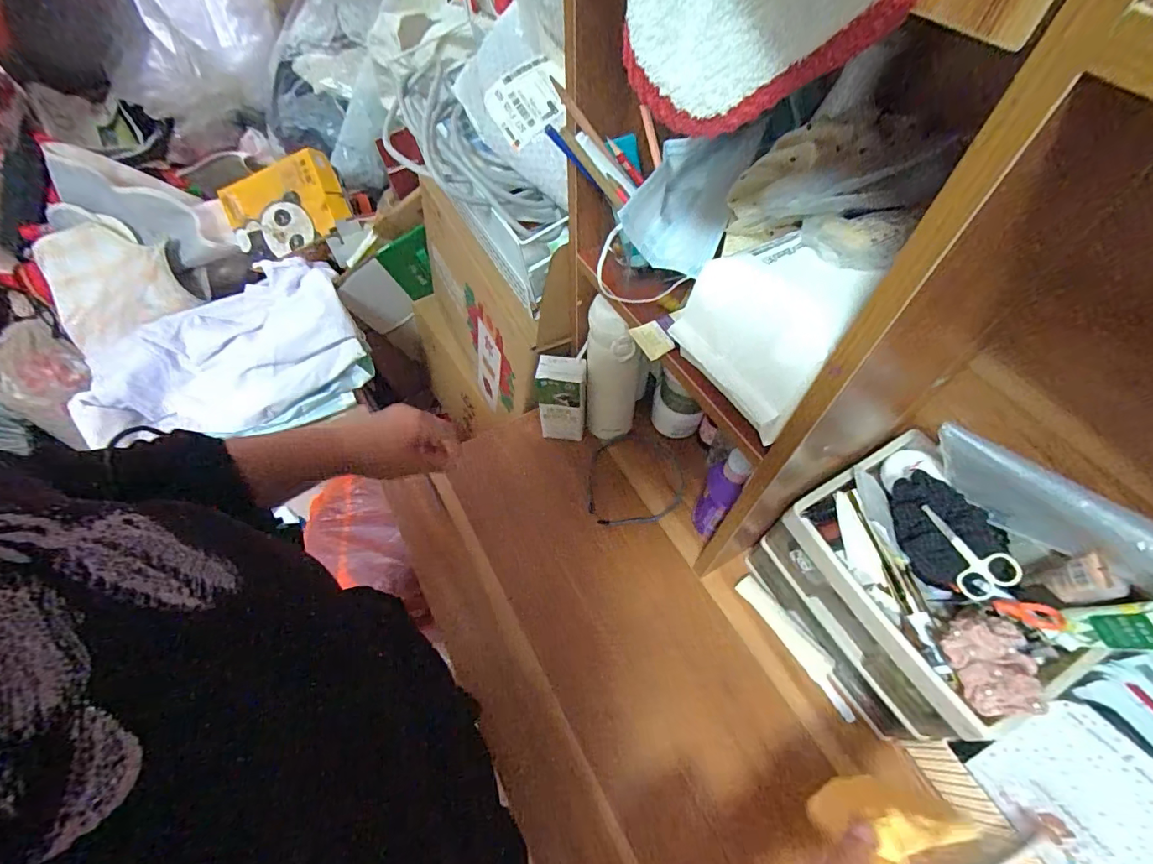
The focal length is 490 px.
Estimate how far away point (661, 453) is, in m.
0.628
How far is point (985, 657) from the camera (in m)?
0.341
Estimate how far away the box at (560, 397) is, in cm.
62.2
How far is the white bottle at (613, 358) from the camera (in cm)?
58.9
